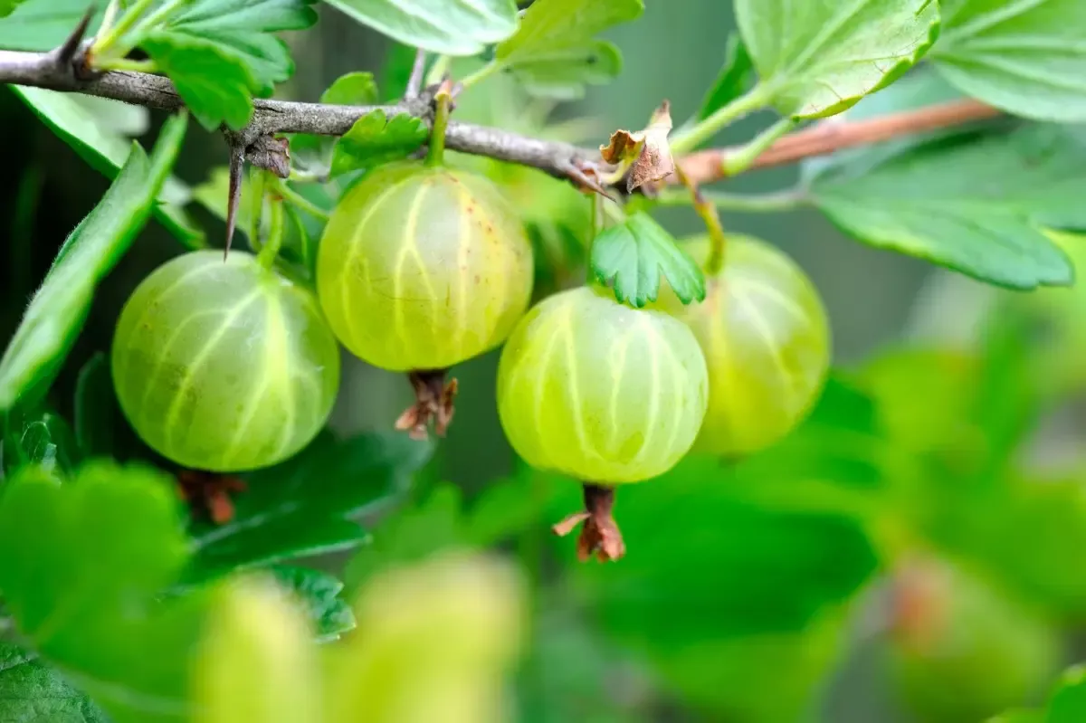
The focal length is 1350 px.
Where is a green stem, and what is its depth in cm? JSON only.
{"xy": [738, 200], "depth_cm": 15.7}
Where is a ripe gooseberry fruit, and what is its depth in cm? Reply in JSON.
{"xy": [599, 398], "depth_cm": 11.9}
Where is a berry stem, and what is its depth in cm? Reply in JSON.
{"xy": [709, 223], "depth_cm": 13.8}
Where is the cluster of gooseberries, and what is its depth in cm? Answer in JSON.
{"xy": [449, 313], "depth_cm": 12.1}
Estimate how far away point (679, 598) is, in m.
0.201
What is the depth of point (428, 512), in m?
0.173
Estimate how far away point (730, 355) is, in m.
0.138
